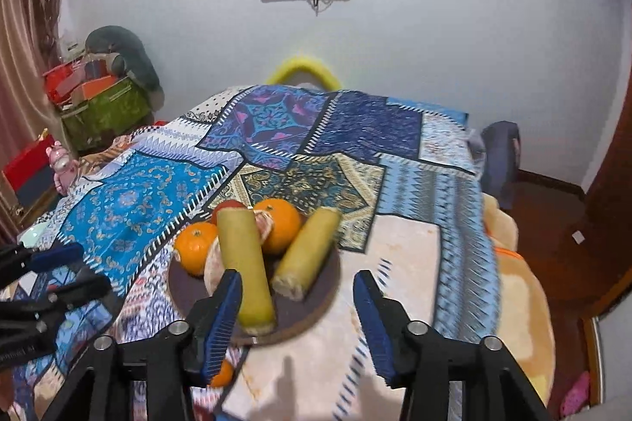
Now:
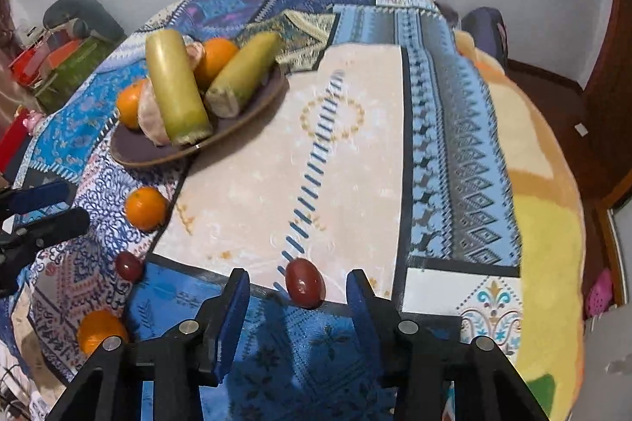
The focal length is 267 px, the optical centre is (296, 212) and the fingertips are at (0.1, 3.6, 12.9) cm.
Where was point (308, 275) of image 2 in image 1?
out of view
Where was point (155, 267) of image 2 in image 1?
out of view
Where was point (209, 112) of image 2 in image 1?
[274, 297]
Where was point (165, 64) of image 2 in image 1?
[241, 249]
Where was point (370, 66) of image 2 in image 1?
[411, 256]
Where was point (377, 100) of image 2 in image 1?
[413, 300]
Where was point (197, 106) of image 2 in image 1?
[265, 299]
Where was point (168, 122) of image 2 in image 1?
[240, 313]
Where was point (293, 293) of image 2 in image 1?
out of view
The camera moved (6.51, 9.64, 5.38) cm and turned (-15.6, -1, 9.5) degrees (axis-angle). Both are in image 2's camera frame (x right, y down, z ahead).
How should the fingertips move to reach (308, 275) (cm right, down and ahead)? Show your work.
Match in image 1: out of view, so can't triangulate
Depth ≈ 13.8 cm
Right of the camera = (x − centre x) × depth ÷ focal length = (308 − 296) × 13.8 ÷ 267 = 0.6 cm
Down from the camera = (y − centre y) × depth ÷ focal length = (275 − 212) × 13.8 ÷ 267 = 3.3 cm
From the fingertips = (right, down, depth) − fingertips = (0.6, 3.3, 13.8) − (0.1, 3.6, 12.9) = (0.5, -0.3, 0.9) cm
If I closed now, would that point be between the fingertips? maybe
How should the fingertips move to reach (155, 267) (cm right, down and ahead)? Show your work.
Match in image 1: out of view, so can't triangulate
Depth ≈ 16.4 cm
Right of the camera ≈ -9.7 cm
Down from the camera ≈ 3.8 cm
From the fingertips = (right, down, depth) − fingertips = (-9.7, 3.8, 16.4) − (0.1, 3.6, 12.9) = (-9.8, 0.2, 3.5) cm
If I closed now, would that point be between the fingertips? no
